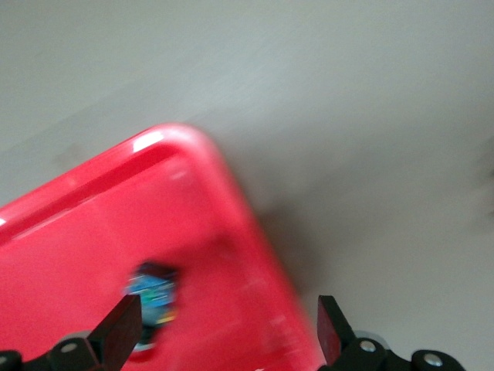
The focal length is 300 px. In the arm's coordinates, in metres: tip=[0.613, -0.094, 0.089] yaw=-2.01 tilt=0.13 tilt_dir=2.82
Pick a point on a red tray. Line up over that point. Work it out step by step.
Red tray: pixel (158, 197)
Spot straight below the gripper: (235, 234)
Gap right in the picture ≈ -0.065 m
Gap up in the picture ≈ 0.036 m
Picture right, in the arm's axes = (cos(yaw), sin(yaw)) = (cos(-2.01), sin(-2.01)) = (-0.425, -0.905)
Picture up, in the arm's axes = (-sin(yaw), cos(yaw)) = (0.905, -0.425)
Move = gap right × picture right + gap up × picture up = -0.065 × (-0.425, -0.905) + 0.036 × (0.905, -0.425) = (0.060, 0.044) m
Target = tip + move = (0.613, -0.094) + (0.060, 0.044) = (0.673, -0.050) m
Distance to move = √(0.060² + 0.044²) = 0.074 m
Lined up already (within 0.02 m)? 0.074 ≥ 0.02, so no
